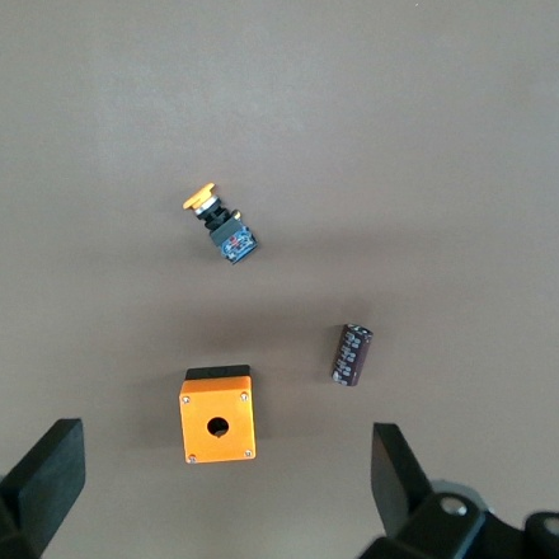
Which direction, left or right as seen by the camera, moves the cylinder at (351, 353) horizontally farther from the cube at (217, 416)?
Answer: right
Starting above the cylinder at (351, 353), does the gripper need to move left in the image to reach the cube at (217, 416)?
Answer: yes
